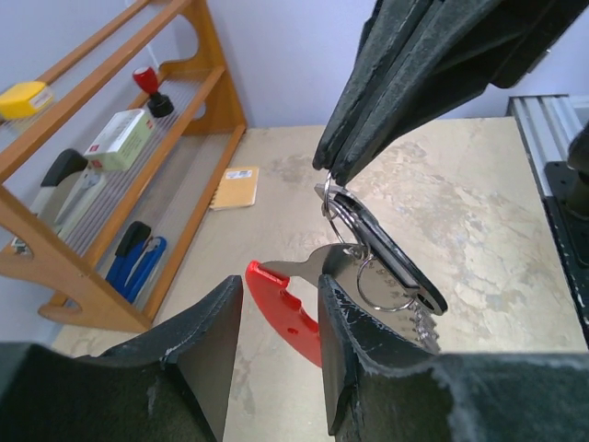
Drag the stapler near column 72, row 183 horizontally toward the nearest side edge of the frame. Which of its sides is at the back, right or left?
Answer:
Right
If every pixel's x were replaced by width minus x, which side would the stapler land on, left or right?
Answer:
Right
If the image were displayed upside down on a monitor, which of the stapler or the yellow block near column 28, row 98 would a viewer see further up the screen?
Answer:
The stapler
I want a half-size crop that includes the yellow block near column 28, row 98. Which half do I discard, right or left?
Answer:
Right
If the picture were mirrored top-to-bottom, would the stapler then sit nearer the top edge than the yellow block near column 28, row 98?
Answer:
Yes
